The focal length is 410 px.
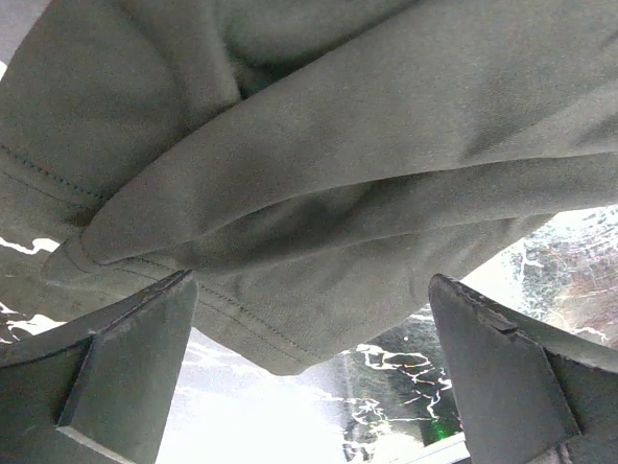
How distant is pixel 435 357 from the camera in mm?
251

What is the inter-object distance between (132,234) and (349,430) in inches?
9.66

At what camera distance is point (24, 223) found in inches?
6.25

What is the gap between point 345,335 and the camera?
0.188 meters

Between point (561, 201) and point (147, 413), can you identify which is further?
point (561, 201)

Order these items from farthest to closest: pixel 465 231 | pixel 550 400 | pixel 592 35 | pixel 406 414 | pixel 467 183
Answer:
1. pixel 406 414
2. pixel 465 231
3. pixel 467 183
4. pixel 592 35
5. pixel 550 400

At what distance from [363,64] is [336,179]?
3.3cm

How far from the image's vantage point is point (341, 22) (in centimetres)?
11.2

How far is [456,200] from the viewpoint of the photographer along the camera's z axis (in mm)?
133

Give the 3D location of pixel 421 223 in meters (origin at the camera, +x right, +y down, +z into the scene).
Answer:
(0.038, -0.003, 0.138)

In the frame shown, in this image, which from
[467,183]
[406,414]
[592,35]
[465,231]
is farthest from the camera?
[406,414]

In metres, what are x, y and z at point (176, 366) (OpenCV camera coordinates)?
(-0.042, 0.043, 0.131)

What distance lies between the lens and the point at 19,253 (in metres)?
0.173

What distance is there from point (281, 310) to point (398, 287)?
0.171 ft

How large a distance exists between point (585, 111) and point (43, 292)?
0.225 metres

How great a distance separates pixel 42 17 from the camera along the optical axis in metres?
0.116

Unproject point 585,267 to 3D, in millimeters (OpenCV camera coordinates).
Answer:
(143, 18, 206)

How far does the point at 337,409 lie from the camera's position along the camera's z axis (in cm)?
28.3

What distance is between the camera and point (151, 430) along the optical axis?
0.365ft

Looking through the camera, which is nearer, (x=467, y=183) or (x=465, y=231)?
(x=467, y=183)

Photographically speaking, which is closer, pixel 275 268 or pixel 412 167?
pixel 412 167

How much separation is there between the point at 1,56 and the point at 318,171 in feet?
0.334

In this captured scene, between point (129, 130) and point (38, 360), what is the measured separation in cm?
8.8
